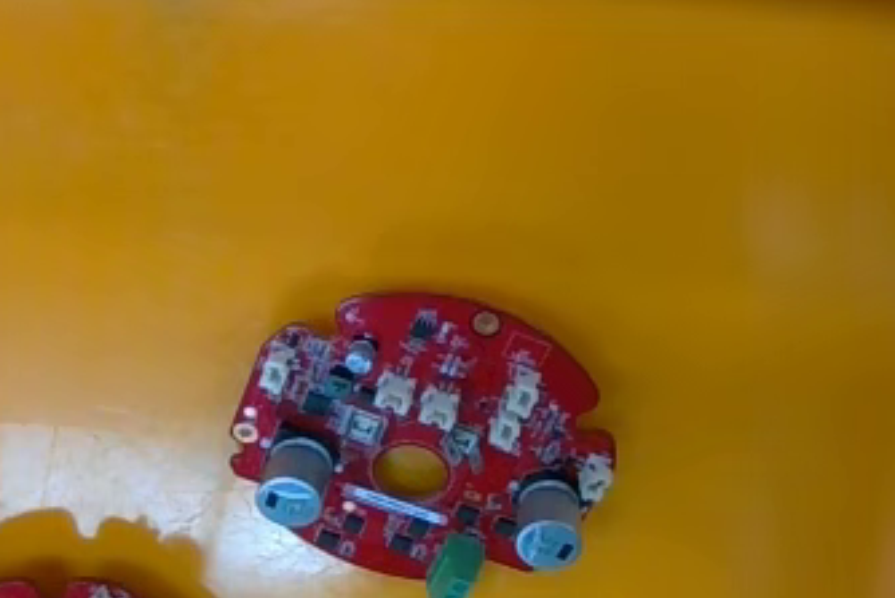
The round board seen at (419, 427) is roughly 86 mm across.
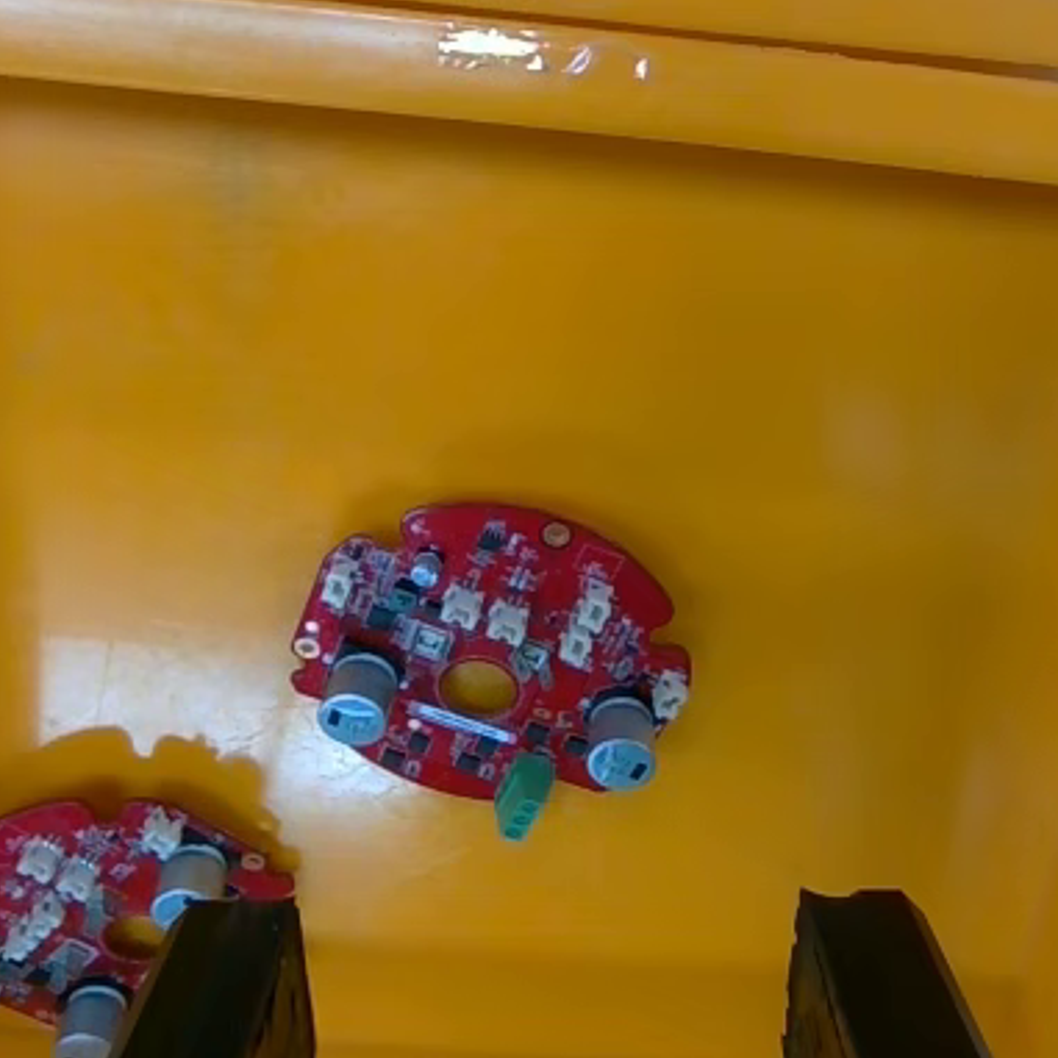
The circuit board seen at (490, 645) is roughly 86 mm across.
